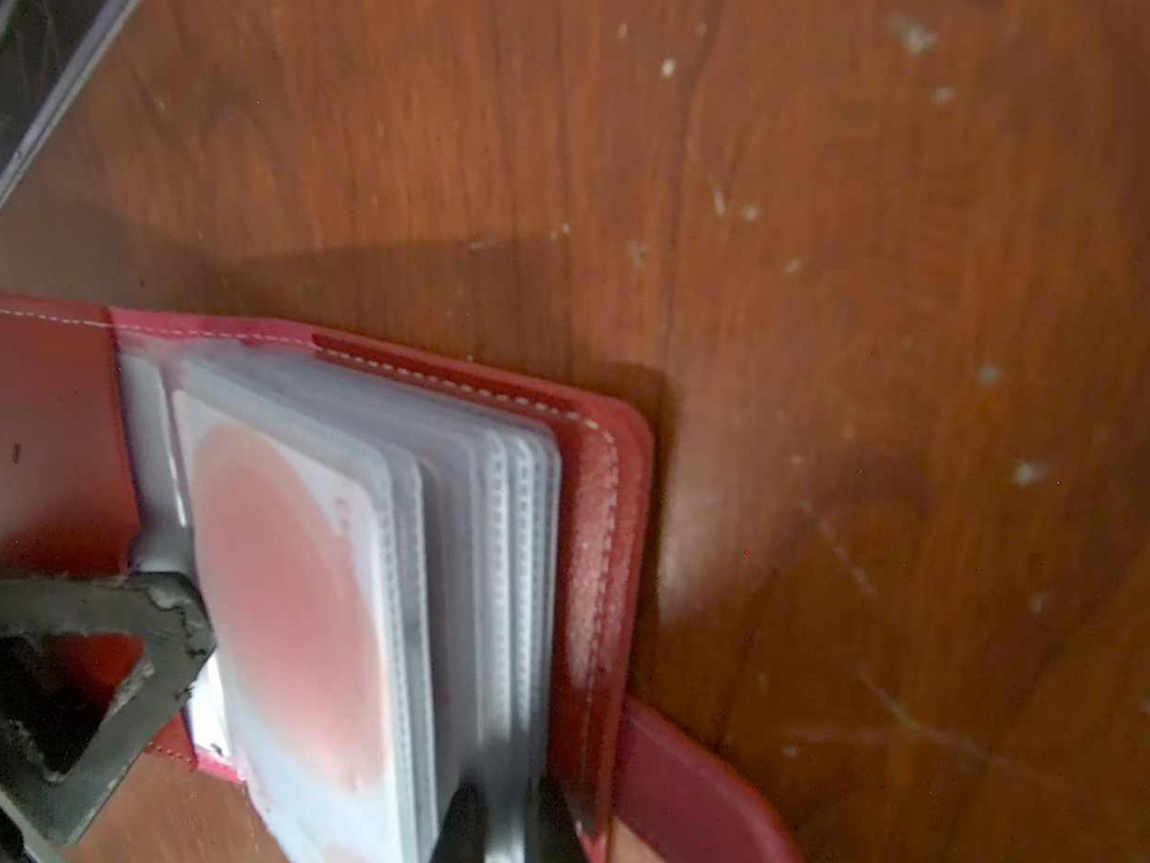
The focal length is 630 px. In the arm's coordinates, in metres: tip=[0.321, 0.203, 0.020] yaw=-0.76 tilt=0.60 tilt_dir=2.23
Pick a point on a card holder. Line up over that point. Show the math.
Card holder: pixel (24, 416)
Spot straight below the gripper: (545, 753)
Gap right in the picture ≈ -0.110 m
Gap up in the picture ≈ 0.042 m
Picture right, in the arm's axes = (cos(yaw), sin(yaw)) = (cos(-0.76), sin(-0.76)) = (0.725, -0.689)
Picture up, in the arm's axes = (-sin(yaw), cos(yaw)) = (0.689, 0.725)
Move = gap right · picture right + gap up · picture up = -0.110 · (0.725, -0.689) + 0.042 · (0.689, 0.725) = (-0.051, 0.106) m
Goal = tip + move = (0.321, 0.203) + (-0.051, 0.106) = (0.270, 0.309) m
Length of the move = √((-0.051)² + 0.106²) = 0.118 m
Lined up already (within 0.02 m)? 0.118 ≥ 0.02, so no
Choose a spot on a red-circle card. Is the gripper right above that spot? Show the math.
Red-circle card: pixel (285, 570)
Spot straight below the gripper: (545, 753)
Gap right in the picture ≈ -0.032 m
Gap up in the picture ≈ 0.033 m
Picture right, in the arm's axes = (cos(yaw), sin(yaw)) = (cos(-0.76), sin(-0.76)) = (0.725, -0.689)
Picture up, in the arm's axes = (-sin(yaw), cos(yaw)) = (0.689, 0.725)
Move = gap right · picture right + gap up · picture up = -0.032 · (0.725, -0.689) + 0.033 · (0.689, 0.725) = (0.000, 0.046) m
Goal = tip + move = (0.321, 0.203) + (0.000, 0.046) = (0.321, 0.249) m
Length of the move = √(0.000² + 0.046²) = 0.046 m
Lined up (within 0.02 m)? 0.046 ≥ 0.02, so no
